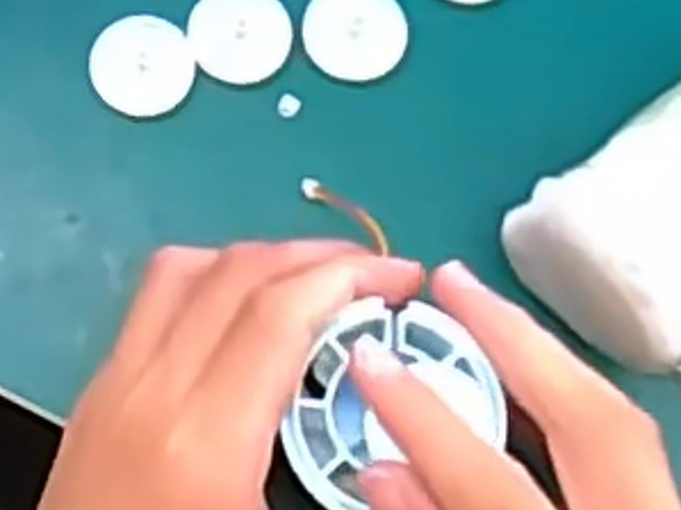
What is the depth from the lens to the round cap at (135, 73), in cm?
41.6
